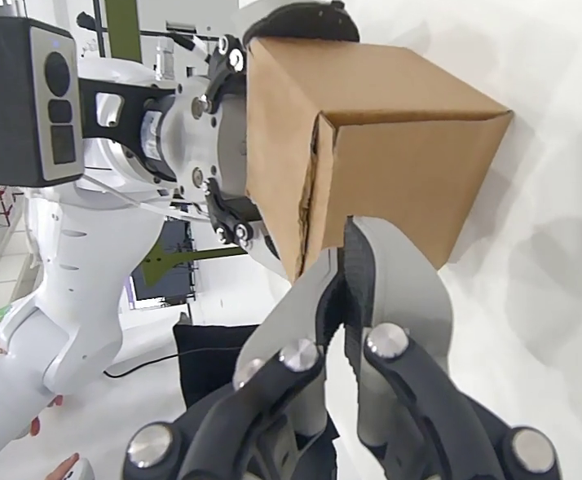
What's the camera's distance to the spot at (x=404, y=316)? [centimeters] Round it. Leave out the unit.
=> 9
What's the camera's distance to the carton @ (x=402, y=173)? [centimeters] Round it. Leave out the unit.
=> 14
What's the camera's distance to the spot at (x=469, y=418)? [centimeters] Round it. Leave out the unit.
=> 6
